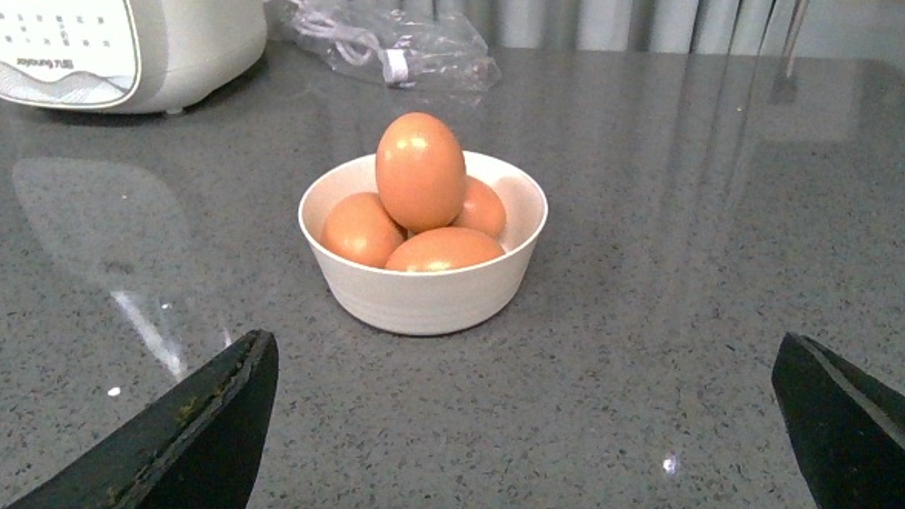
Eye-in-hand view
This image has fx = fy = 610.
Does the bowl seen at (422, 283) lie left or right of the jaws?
left

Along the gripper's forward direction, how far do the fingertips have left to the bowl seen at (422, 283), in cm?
12.6 centimeters

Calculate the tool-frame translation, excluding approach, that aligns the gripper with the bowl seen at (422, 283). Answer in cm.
left 2.6 centimeters, down 8.0 centimeters

